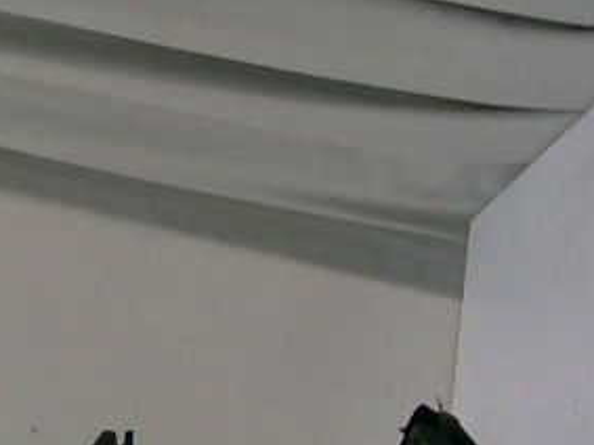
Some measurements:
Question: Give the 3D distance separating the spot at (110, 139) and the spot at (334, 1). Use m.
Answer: 0.333 m.

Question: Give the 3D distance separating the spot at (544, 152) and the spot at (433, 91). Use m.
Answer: 0.153 m.

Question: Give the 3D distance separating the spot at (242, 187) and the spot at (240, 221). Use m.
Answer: 0.044 m.

